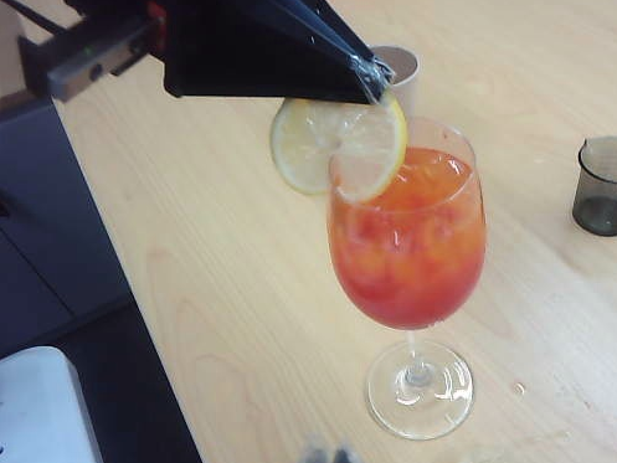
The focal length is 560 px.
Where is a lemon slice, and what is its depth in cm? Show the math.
Location: (313, 132)
Opposite edges: (272, 154), (406, 143)
Size in pixels = √((406 − 272)² + (154 − 143)²) = 134 px
True size ≈ 5.9 cm
Depth = focal length × true size ÷ size in pixels = 560 × 5.9 ÷ 134 = 24.7 cm
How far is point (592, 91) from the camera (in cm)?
60.0
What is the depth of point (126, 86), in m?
0.692
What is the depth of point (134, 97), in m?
0.672
